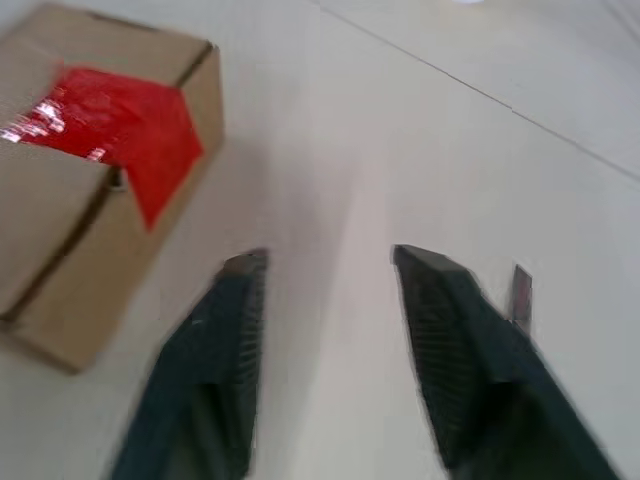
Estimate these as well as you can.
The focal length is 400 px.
<question>Find the depth of point (457, 378). (Unit: m)</question>
<answer>0.066 meters</answer>
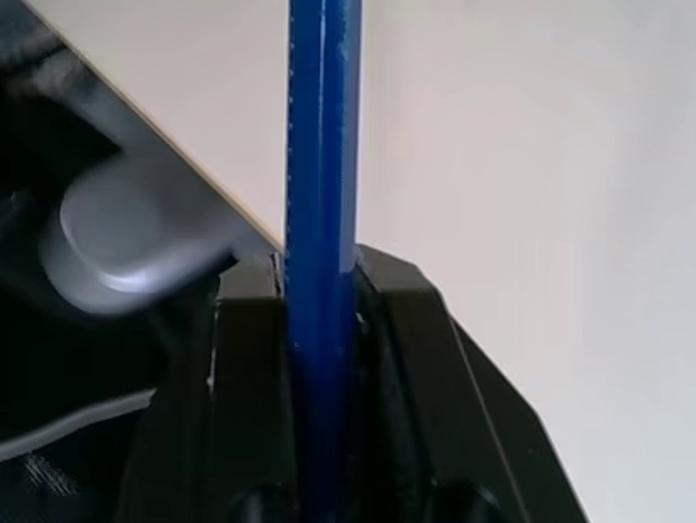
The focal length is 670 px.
<question>Find the depth of point (439, 339). (Unit: m)</question>
<answer>0.070 meters</answer>
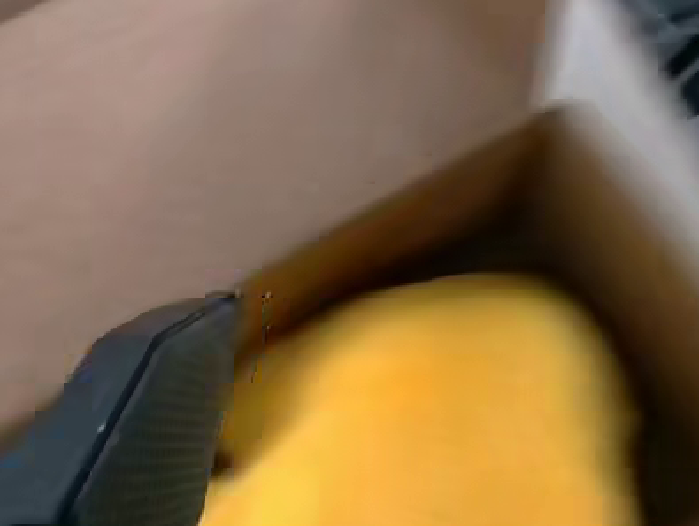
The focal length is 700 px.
<question>Find the depth of point (130, 475). (Unit: m)</question>
<answer>0.065 meters</answer>
